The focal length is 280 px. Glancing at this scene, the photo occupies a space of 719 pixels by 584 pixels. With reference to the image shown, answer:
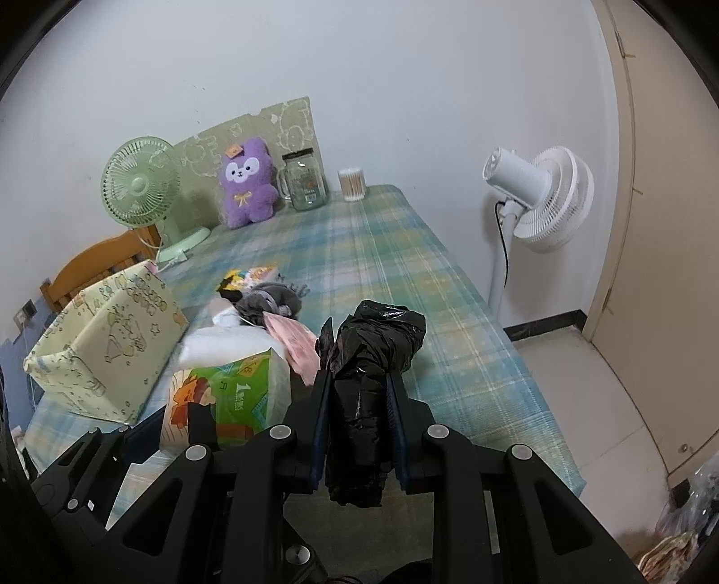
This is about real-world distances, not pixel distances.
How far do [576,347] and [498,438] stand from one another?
4.134ft

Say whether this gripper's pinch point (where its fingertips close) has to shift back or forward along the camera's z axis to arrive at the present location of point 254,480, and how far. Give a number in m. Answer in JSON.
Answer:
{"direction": "back", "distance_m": 0.073}

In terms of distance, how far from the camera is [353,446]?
0.093 metres

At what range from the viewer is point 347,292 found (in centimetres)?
29.9

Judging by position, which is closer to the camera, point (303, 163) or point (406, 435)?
point (406, 435)

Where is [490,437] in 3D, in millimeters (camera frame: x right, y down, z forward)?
(82, 79, 143)

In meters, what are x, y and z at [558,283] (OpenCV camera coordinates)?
(0.840, -0.108, 0.933)

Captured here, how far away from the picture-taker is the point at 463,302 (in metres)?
0.250

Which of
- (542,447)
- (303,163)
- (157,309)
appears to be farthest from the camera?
(303,163)

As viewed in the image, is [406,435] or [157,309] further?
[157,309]

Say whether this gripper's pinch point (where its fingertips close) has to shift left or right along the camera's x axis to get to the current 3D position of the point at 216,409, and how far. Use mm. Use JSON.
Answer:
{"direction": "left", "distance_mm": 73}

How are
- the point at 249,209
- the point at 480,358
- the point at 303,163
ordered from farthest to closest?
the point at 249,209 > the point at 303,163 > the point at 480,358

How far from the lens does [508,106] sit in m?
0.543

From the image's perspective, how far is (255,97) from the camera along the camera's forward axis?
1.722 feet

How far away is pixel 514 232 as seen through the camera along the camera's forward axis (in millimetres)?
614

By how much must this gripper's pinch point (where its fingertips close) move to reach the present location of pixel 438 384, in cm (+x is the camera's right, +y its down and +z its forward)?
(5.6, 1.6, 5.5)

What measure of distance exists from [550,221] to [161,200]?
88.6cm

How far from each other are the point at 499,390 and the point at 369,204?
481 mm

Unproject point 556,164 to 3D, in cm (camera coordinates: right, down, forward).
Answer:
(48.1, -35.2, 47.2)

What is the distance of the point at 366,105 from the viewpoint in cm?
56.6

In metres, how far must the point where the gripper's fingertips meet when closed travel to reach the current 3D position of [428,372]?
0.084

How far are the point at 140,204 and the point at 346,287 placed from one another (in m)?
0.556

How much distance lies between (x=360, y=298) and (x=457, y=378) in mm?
137

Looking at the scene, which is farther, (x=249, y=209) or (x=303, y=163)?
(x=249, y=209)

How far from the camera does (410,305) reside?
26.1cm

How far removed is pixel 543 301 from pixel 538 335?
0.206 m

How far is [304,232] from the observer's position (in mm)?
483
